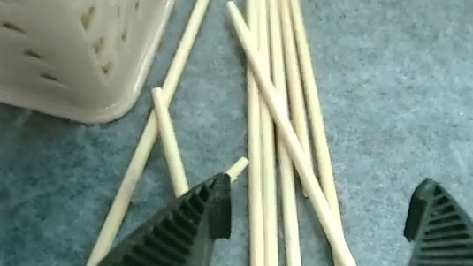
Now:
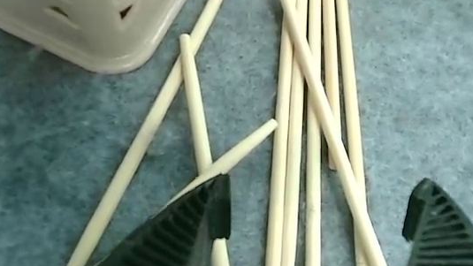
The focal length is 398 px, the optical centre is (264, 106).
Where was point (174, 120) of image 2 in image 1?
[153, 168]
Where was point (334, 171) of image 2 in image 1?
[307, 198]
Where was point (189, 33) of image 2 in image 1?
[161, 85]
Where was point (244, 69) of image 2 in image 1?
[215, 112]
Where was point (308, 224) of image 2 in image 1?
[288, 251]
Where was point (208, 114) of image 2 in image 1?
[185, 158]
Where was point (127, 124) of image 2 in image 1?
[111, 176]
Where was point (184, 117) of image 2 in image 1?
[162, 165]
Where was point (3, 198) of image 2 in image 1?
[4, 257]
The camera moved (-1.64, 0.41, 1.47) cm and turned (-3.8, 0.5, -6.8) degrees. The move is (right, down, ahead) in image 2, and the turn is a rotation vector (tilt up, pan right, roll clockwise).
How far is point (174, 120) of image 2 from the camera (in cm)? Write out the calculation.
In image 1: (153, 168)
Lens distortion: small
Corrected for the turn = (153, 168) rotated by (3.8, -0.5, 6.8) degrees = (145, 128)
Disparity in x = 145 − 174 = -29 px
Pixels from centre = 145 − 264 = -119 px
Depth = (focal length × move right − pixels from centre × move ahead) / disparity = (398 × (-1.64) − (-119) × 1.47) / (-29) = (-652.72 − (-174.93)) / (-29) = -477.79 / (-29) = 16.5 cm
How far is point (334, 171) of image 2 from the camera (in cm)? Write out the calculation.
In image 1: (307, 198)
Lens distortion: small
Corrected for the turn = (307, 198) rotated by (3.8, -0.5, 6.8) degrees = (293, 175)
Disparity in x = 293 − 334 = -41 px
Pixels from centre = 293 − 264 = 29 px
Depth = (focal length × move right − pixels from centre × move ahead) / disparity = (398 × (-1.64) − 29 × 1.47) / (-41) = (-652.72 − 42.63) / (-41) = -695.35 / (-41) = 17.0 cm
